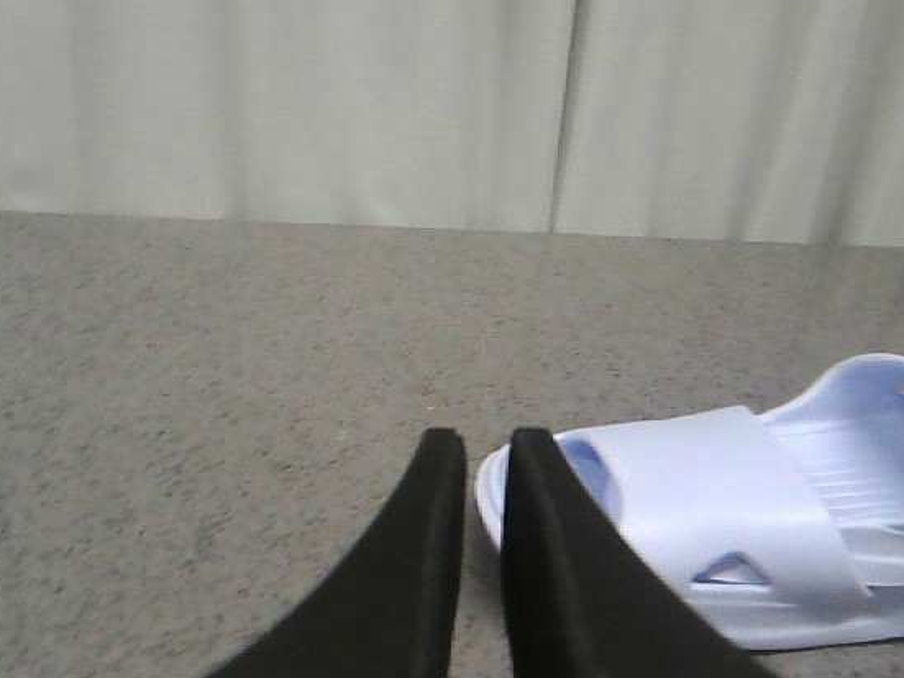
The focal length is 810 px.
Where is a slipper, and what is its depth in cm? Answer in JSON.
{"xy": [839, 522], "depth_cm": 29.6}
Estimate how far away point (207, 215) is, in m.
0.598
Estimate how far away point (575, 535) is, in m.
0.084
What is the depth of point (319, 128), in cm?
59.5
